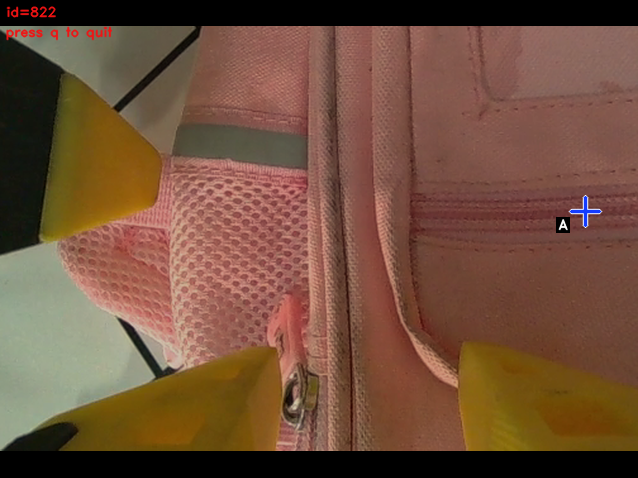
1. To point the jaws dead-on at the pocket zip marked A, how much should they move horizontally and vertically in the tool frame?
55 millimeters to the right, 11 millimeters up.
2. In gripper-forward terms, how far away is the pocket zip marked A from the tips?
About 41 millimeters.
